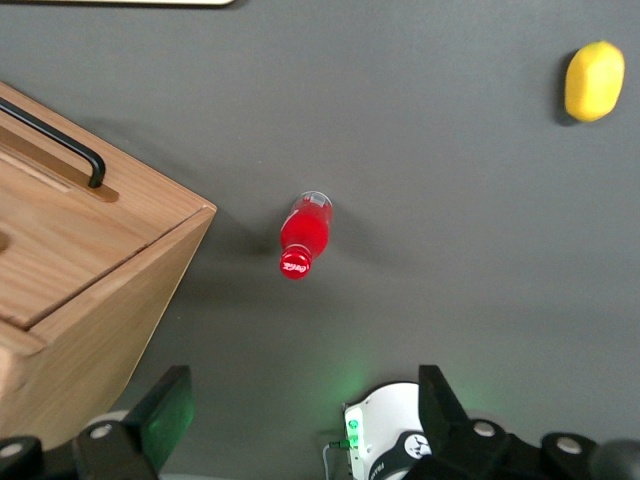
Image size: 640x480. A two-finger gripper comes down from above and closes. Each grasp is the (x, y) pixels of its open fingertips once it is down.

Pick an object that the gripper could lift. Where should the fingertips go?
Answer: [[273, 246], [322, 259]]

